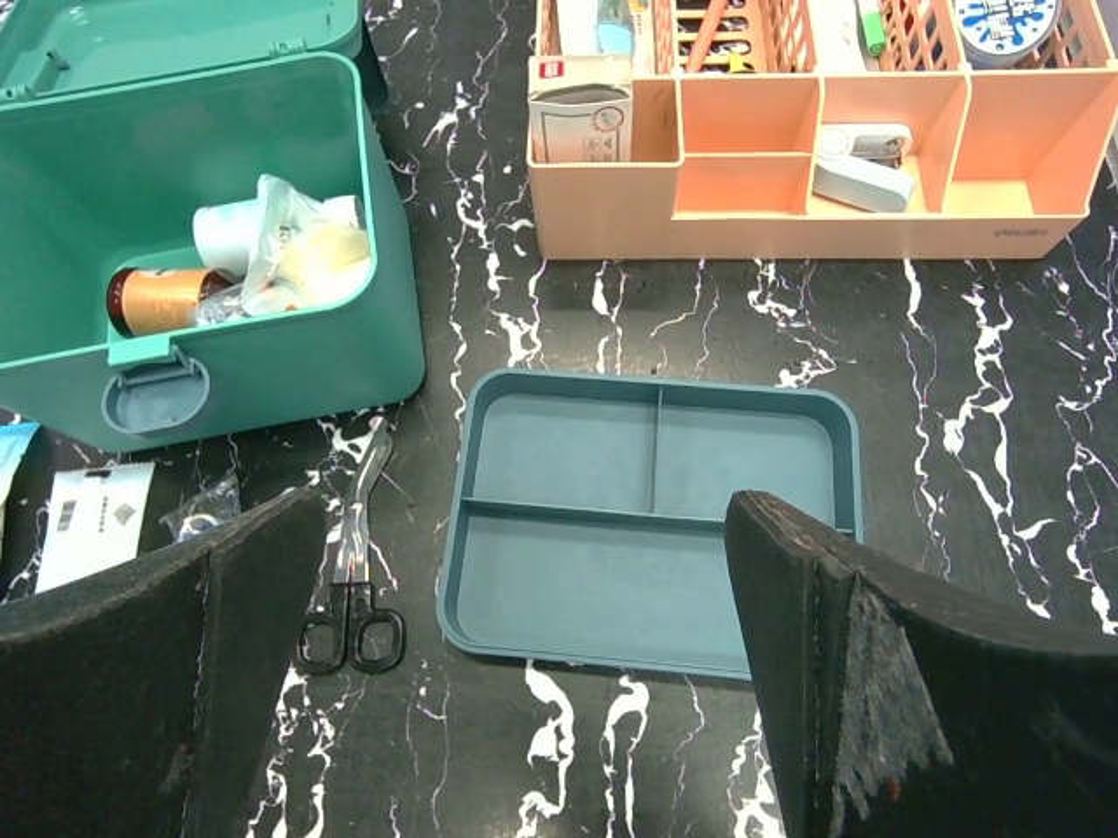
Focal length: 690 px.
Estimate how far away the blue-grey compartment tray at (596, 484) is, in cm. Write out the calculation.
Real span: about 15.7 cm
Edges: (639, 667), (665, 381)
Span in pixels = sqrt((665 - 639)^2 + (667 - 381)^2) = 287 px
Distance from the camera = focal length * real span / span in pixels = 690 * 15.7 / 287 = 37.7 cm
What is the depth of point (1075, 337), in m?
0.42
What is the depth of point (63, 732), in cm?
6.8
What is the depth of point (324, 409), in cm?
40.0
